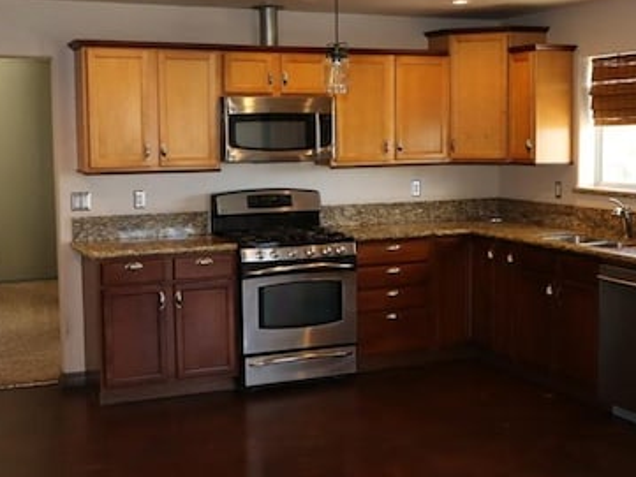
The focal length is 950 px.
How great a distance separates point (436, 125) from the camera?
264 inches

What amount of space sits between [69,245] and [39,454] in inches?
63.3

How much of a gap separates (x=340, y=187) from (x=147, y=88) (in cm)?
165

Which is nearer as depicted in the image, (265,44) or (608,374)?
(608,374)

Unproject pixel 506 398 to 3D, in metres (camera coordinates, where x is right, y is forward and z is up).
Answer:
(1.14, 5.68, -0.97)

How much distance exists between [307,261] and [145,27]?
6.14 feet

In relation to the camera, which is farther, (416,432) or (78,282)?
(78,282)

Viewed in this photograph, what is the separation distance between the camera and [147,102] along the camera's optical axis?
5.89m

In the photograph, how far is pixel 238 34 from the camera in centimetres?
645

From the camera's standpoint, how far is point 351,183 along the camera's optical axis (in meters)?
6.87

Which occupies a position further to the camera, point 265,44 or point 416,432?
point 265,44

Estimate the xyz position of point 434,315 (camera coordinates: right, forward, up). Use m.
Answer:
(0.80, 6.46, -0.53)

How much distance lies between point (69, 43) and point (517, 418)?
140 inches

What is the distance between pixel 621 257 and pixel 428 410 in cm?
140

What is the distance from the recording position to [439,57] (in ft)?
21.9

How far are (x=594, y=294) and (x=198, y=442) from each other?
7.65 feet

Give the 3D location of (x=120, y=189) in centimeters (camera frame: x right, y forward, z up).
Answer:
(-128, 620, 32)

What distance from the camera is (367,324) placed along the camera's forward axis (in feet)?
20.6

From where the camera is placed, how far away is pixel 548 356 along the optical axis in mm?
5802

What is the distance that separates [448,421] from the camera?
5264 mm

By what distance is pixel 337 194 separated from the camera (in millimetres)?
6834
